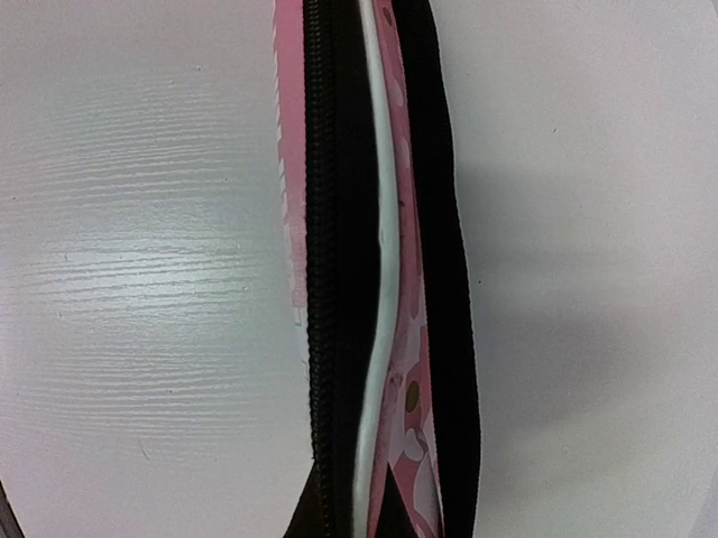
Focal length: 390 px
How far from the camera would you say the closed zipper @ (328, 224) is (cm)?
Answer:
6.3
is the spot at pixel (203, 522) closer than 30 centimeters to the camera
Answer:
Yep.
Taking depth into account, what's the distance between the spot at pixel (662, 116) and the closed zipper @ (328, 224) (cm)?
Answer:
32.0
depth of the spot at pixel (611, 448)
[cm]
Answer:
23.2
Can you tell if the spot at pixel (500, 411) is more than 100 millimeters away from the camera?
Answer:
Yep.
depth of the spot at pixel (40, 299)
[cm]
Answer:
18.1
